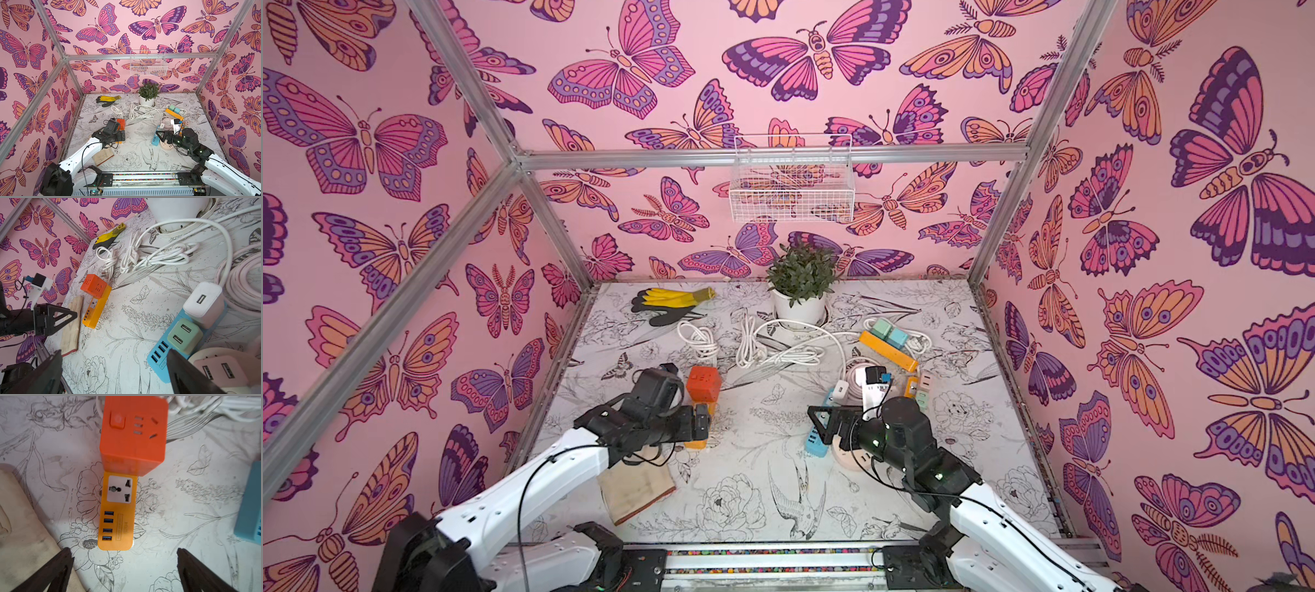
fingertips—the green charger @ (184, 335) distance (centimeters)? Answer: 11.0 centimeters.
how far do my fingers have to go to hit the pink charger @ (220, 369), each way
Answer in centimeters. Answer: 11.4 centimeters right, 3.3 centimeters down, 1.1 centimeters forward.
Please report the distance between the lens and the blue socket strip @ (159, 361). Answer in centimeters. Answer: 19.7 centimeters.
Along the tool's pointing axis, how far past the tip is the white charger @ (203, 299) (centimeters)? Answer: 6.2 centimeters.
